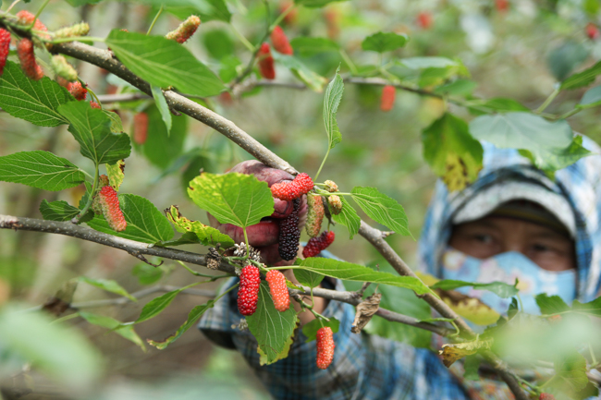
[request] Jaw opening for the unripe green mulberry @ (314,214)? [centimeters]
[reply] Around 0.9 cm, I'd say.
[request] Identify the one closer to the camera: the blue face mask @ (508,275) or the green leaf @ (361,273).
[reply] The green leaf, I think.
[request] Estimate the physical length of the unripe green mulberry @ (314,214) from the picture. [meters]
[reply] Approximately 0.024 m.
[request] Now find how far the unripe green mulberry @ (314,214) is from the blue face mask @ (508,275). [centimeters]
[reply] ~41.6 cm
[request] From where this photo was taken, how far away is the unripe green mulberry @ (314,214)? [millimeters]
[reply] Maybe 296 mm.
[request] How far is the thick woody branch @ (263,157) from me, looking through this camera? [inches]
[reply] Estimated at 11.8 in.
